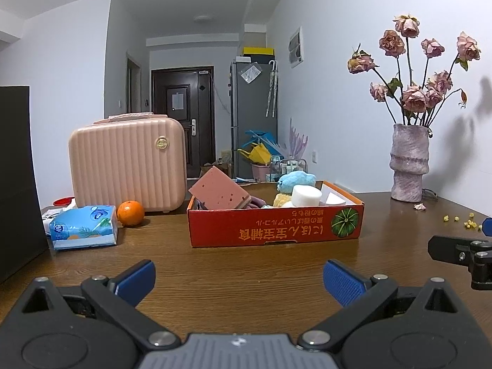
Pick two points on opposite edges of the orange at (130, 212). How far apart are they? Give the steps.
Actual size ≈ 6.0 cm
Opposite edges: (130, 200), (130, 227)
Size in pixels = 227 - 200 = 27 px
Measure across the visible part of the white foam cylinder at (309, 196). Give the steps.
Actual size ≈ 6.1 cm
Opposite edges: (291, 195), (321, 197)
Size in pixels = √((321 - 291)² + (197 - 195)²) = 30 px
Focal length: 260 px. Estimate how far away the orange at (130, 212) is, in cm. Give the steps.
Depth = focal length · actual size / size in pixels = 260 · 6.0 / 27 = 57.8 cm
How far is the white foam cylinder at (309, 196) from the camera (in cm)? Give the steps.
Depth = focal length · actual size / size in pixels = 260 · 6.1 / 30 = 52.9 cm
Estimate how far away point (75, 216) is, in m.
0.448
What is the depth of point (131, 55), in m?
3.231
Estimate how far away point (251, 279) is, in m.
0.366
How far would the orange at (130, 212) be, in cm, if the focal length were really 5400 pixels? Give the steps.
Depth = focal length · actual size / size in pixels = 5400 · 6.0 / 27 = 1200.0 cm
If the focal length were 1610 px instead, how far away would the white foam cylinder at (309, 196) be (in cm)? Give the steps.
Depth = focal length · actual size / size in pixels = 1610 · 6.1 / 30 = 327.4 cm
